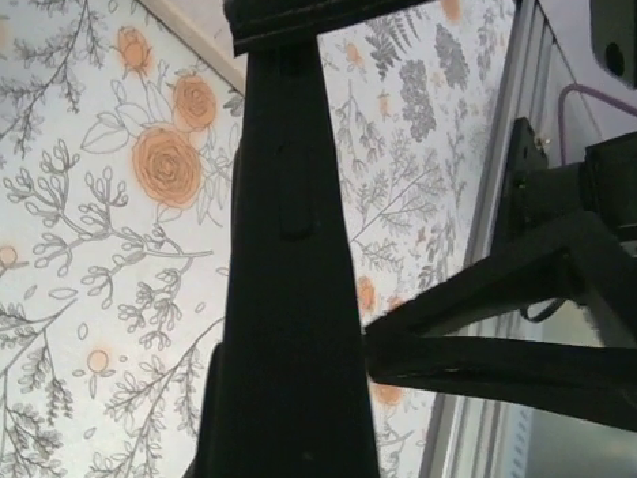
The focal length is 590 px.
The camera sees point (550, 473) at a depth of 56 cm.
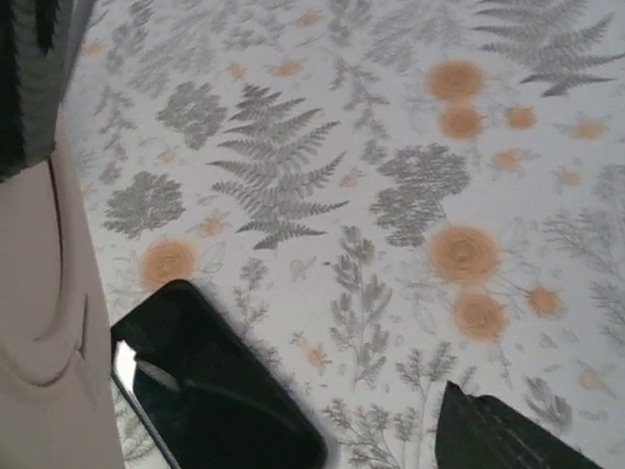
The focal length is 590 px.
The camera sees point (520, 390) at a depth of 33 cm.
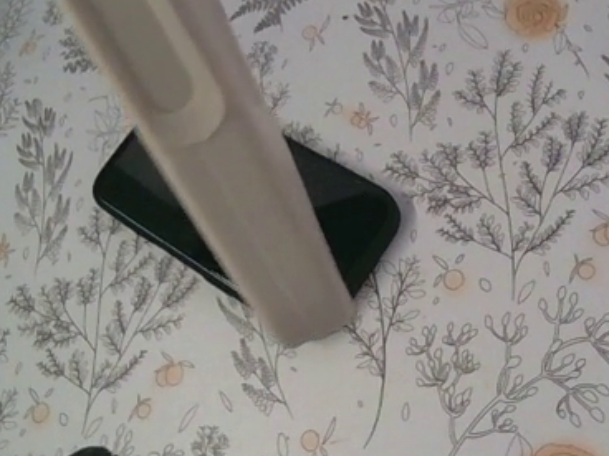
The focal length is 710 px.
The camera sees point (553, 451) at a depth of 26 cm.
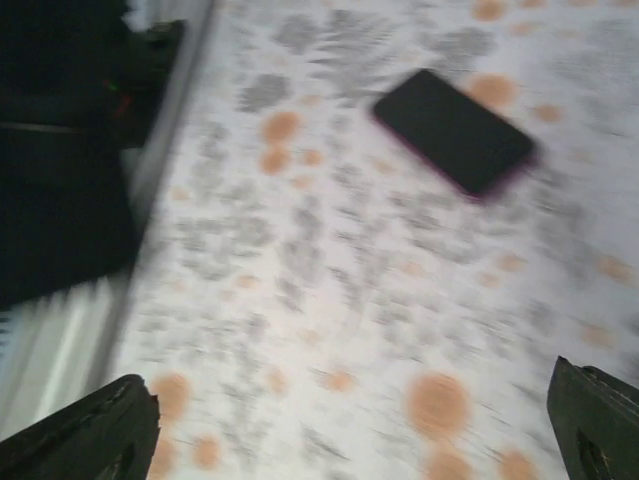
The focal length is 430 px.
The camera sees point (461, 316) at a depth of 28 cm.
